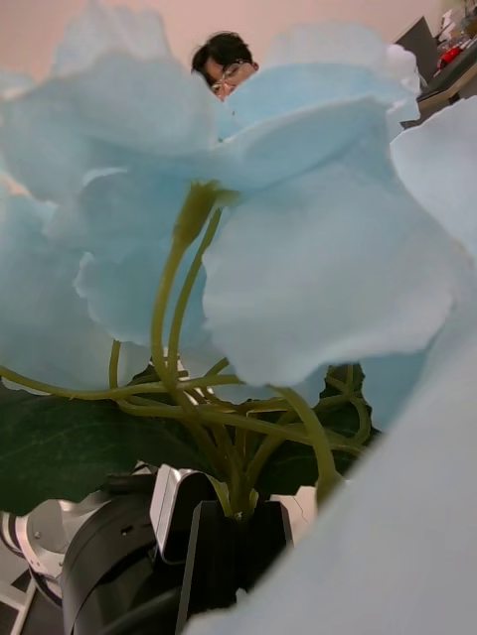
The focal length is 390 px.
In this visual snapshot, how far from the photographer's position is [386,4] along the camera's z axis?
2063 millimetres

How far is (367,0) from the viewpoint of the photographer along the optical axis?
205.1cm

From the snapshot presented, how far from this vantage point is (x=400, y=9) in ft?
6.813

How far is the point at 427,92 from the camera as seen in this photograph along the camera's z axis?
1545 mm

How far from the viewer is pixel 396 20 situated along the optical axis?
2.088 meters

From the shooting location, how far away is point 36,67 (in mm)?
1935

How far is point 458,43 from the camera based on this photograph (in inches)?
68.10

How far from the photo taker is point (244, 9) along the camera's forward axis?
200.9cm

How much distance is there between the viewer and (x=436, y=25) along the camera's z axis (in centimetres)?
211.5
